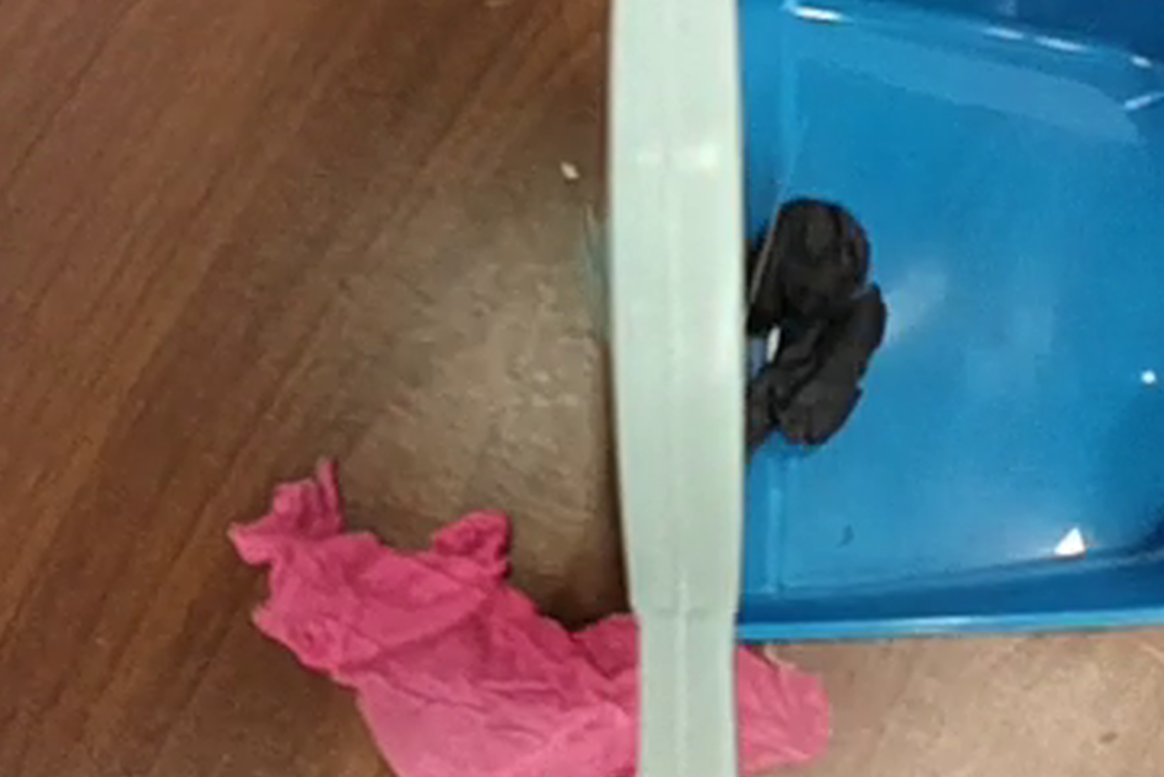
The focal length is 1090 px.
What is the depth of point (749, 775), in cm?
17.7
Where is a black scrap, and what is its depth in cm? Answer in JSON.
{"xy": [817, 301], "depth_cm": 17.3}
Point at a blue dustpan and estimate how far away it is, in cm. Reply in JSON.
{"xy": [1081, 440], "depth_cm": 19.0}
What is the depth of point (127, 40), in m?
0.20
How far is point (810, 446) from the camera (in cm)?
18.6
